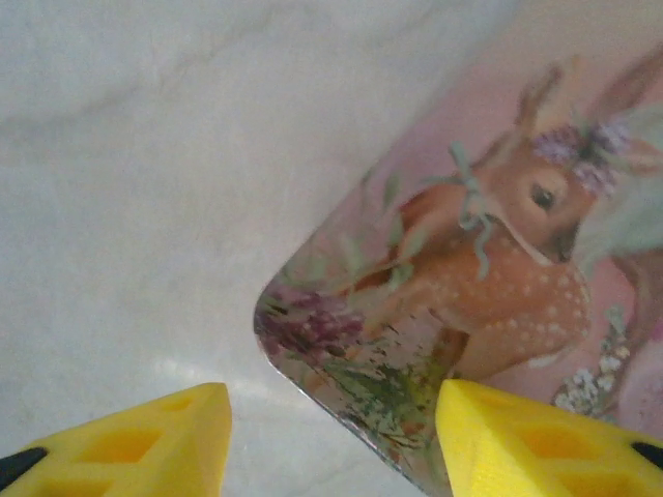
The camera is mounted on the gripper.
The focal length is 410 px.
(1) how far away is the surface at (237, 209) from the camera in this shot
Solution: 173 mm
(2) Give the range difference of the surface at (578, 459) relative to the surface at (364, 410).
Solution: -31 mm
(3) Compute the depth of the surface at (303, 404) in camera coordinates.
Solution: 189 mm
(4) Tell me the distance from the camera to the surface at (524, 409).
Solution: 74 mm
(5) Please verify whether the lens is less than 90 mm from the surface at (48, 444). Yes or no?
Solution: yes
